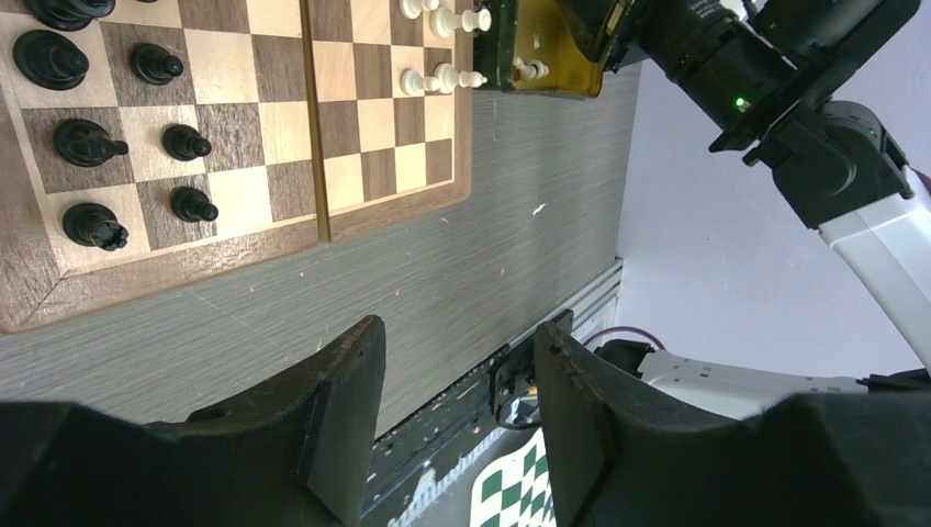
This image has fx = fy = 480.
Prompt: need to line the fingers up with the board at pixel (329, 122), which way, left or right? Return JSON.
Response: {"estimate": "left"}

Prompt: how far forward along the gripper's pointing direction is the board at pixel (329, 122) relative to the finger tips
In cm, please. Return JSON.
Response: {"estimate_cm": 15.0}

